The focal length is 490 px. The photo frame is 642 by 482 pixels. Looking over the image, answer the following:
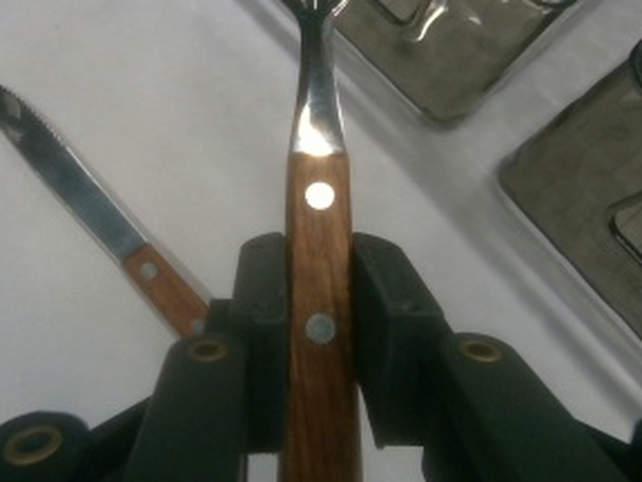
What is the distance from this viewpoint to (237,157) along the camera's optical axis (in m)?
0.19

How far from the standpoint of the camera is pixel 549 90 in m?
0.22

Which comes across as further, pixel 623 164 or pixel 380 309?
pixel 623 164

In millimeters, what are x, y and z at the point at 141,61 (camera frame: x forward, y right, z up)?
(198, -76, 76)

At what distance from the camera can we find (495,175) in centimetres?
20.7

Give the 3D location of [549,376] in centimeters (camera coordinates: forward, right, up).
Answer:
(19.0, 8.5, -5.1)

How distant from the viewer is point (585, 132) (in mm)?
155

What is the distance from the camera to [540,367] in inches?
7.50

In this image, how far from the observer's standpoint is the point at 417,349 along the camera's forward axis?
7.3 cm

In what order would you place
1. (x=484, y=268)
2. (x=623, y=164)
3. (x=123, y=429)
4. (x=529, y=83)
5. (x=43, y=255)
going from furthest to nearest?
1. (x=529, y=83)
2. (x=484, y=268)
3. (x=43, y=255)
4. (x=623, y=164)
5. (x=123, y=429)

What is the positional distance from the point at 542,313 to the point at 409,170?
2.97 inches

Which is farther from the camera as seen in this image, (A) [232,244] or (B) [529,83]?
(B) [529,83]

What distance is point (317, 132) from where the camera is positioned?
89mm

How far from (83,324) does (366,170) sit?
12.5 centimetres

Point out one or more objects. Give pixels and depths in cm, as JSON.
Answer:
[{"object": "fork", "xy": [315, 195], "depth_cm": 8.5}]

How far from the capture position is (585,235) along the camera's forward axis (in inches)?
7.17

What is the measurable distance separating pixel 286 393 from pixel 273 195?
12.6 centimetres

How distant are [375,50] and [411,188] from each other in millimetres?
58
